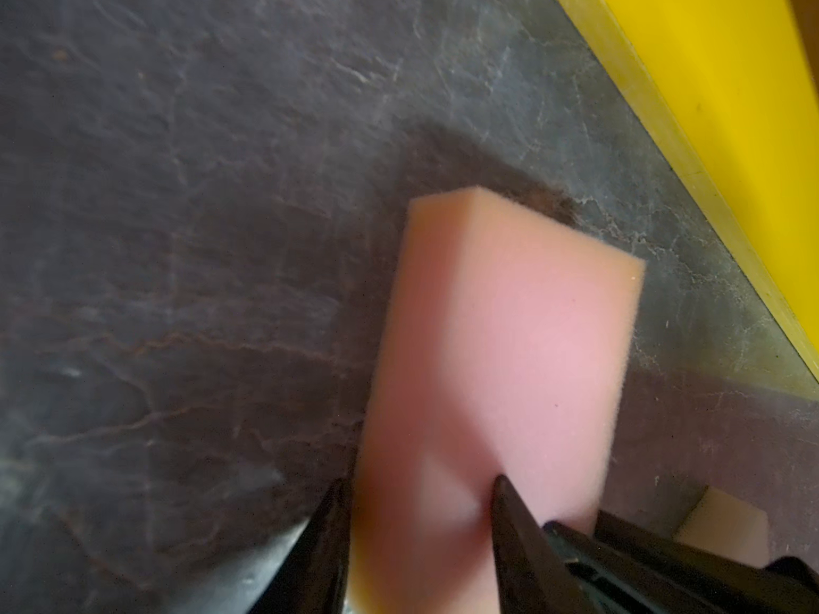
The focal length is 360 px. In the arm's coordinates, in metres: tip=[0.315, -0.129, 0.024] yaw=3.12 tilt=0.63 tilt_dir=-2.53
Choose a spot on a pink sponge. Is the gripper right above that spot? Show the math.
Pink sponge: pixel (496, 386)
Where the gripper would land: (418, 500)
Offset right in the image ≈ 0.014 m
Offset up in the image ≈ 0.030 m
Image right, in the arm's axes = (cos(yaw), sin(yaw)) = (cos(3.12), sin(3.12)) = (-1.000, 0.022)
Image up, in the arm's axes = (-sin(yaw), cos(yaw)) = (-0.022, -1.000)
Move = offset right · image right + offset up · image up = 0.014 · (-1.000, 0.022) + 0.030 · (-0.022, -1.000) = (-0.015, -0.030) m
Goal = tip + move = (0.315, -0.129) + (-0.015, -0.030) = (0.300, -0.159) m
Distance to move = √((-0.015)² + (-0.030)²) = 0.034 m
Lined up (within 0.02 m)? 0.034 ≥ 0.02, so no
